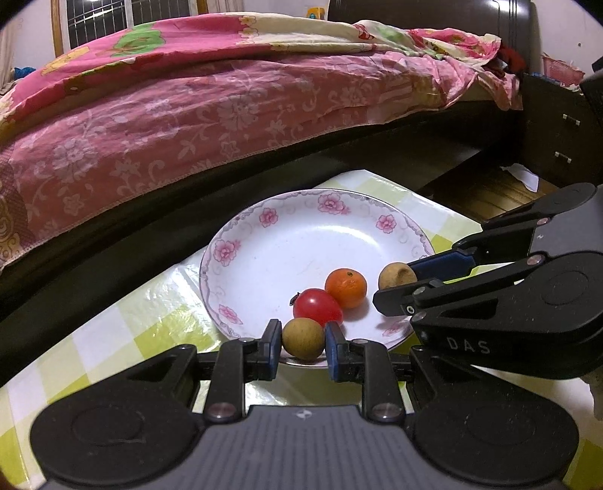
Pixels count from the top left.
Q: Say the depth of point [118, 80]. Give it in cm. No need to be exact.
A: about 18 cm
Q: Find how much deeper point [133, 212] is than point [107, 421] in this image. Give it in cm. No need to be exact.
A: about 18 cm
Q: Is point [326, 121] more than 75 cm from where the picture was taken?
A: nope
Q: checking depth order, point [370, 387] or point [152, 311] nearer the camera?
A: point [370, 387]
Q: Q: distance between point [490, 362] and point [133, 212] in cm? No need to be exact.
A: about 28 cm
